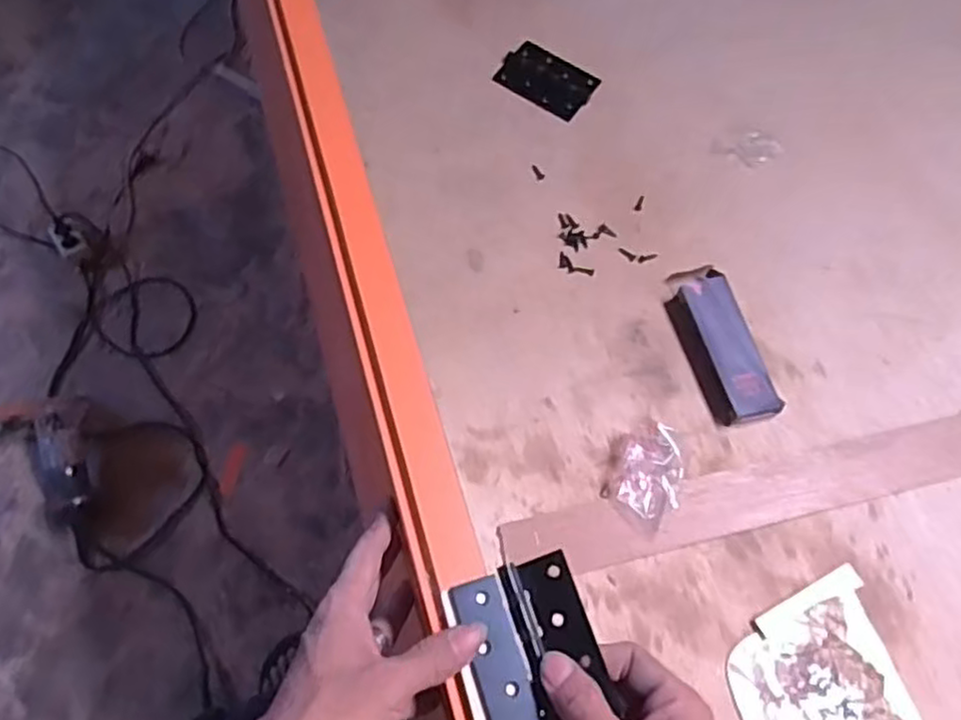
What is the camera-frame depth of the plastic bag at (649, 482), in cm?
59.5
